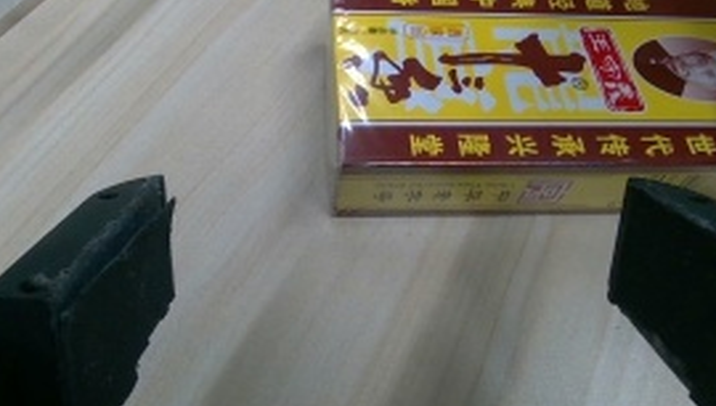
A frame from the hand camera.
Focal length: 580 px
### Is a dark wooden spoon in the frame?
nope

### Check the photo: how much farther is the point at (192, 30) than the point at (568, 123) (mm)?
~36 mm

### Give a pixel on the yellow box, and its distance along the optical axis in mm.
(560, 115), 136 mm

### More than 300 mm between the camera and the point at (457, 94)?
nope

